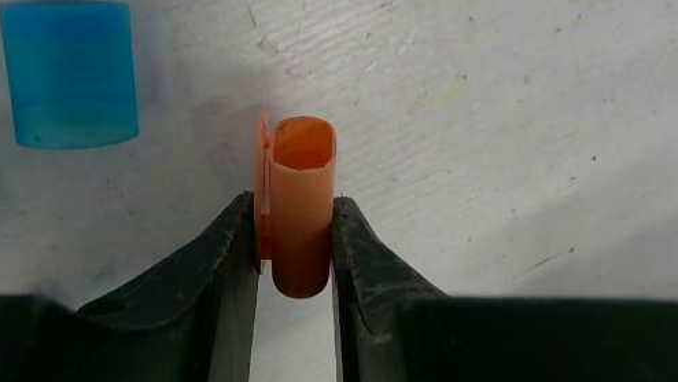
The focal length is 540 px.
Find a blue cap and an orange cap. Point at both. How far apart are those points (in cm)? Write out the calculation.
Blue cap: pixel (66, 47), depth ≈ 11.4 cm
Orange cap: pixel (294, 184), depth ≈ 11.7 cm
Gap across the image ≈ 5.7 cm
Depth gap = 11.7 − 11.4 = 0.3 cm
Total distance = √(gap across the image² + depth gap²) = √(5.7² + 0.3²) = 5.7 cm
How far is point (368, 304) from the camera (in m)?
0.075
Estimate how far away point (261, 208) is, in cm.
13.4
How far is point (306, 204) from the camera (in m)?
0.120
